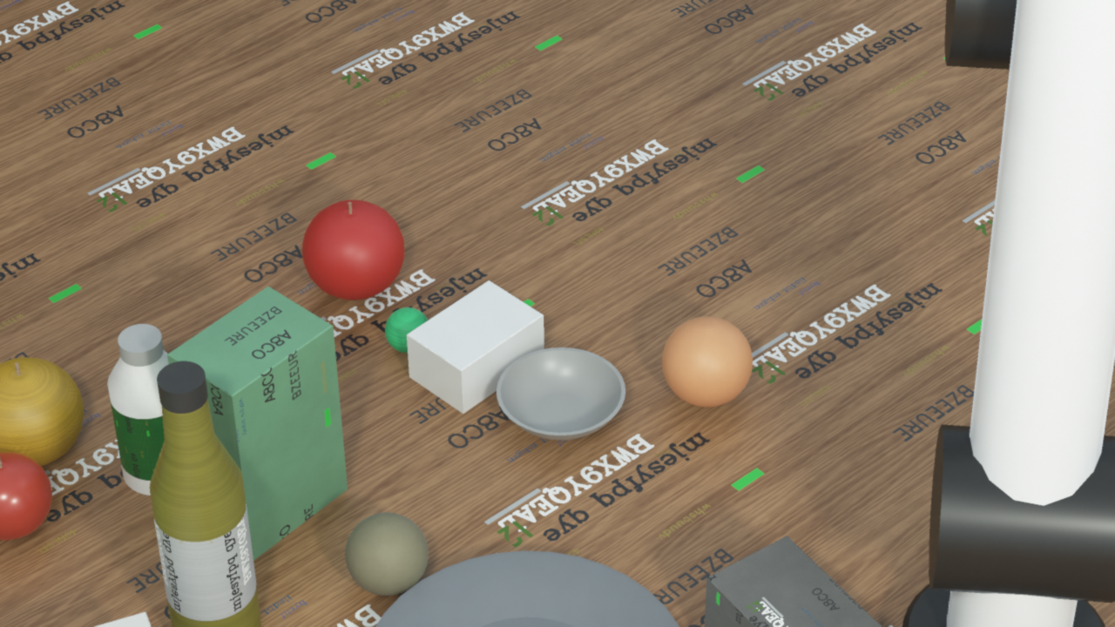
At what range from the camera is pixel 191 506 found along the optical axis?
162.9 centimetres

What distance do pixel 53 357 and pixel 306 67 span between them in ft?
1.34

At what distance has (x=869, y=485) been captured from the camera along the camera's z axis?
1841 mm

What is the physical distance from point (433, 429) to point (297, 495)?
0.447 ft

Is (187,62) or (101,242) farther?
(187,62)

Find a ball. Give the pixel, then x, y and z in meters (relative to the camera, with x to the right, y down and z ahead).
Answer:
(402, 326), at (-0.116, 0.010, 1.929)

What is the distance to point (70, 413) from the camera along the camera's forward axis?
1.83 meters

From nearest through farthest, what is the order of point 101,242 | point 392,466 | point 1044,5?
point 1044,5 < point 392,466 < point 101,242

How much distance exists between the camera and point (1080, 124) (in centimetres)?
143.1

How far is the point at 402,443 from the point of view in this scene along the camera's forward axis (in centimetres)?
187.8

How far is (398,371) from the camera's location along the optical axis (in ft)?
6.36

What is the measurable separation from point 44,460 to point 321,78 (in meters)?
0.52

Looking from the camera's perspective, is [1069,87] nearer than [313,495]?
Yes

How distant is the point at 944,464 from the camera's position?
1571 mm

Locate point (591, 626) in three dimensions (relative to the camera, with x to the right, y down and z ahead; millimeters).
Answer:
(23, 211, 1734)

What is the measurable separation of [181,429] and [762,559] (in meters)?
0.39

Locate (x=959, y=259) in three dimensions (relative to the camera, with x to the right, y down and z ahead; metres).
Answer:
(0.318, -0.043, 2.030)

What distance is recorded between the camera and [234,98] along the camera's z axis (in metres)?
2.20
